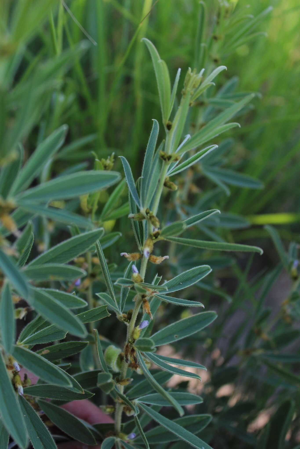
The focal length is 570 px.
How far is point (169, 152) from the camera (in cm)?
22.6
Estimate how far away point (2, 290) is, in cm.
19.4
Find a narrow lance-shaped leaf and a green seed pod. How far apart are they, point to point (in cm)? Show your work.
Narrow lance-shaped leaf: pixel (70, 186), depth: about 18.9 cm
Green seed pod: pixel (113, 358), depth: about 24.8 cm
Offset in the image plane: about 7.2 cm
Depth offset = 24.8 - 18.9 = 5.9 cm
Distance = sqrt(offset in the image plane^2 + depth offset^2) = sqrt(7.2^2 + 5.9^2) = 9.3 cm
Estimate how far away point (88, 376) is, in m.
0.269
